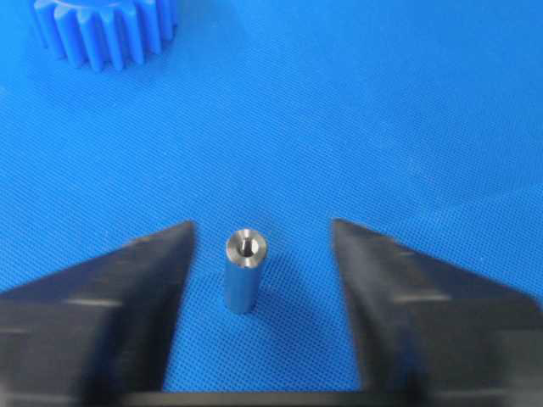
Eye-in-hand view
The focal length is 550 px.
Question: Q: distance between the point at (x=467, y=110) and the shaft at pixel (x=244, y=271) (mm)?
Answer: 147 millimeters

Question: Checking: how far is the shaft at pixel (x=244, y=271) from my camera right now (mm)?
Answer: 154 millimeters

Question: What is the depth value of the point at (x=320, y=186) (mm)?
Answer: 221 millimeters

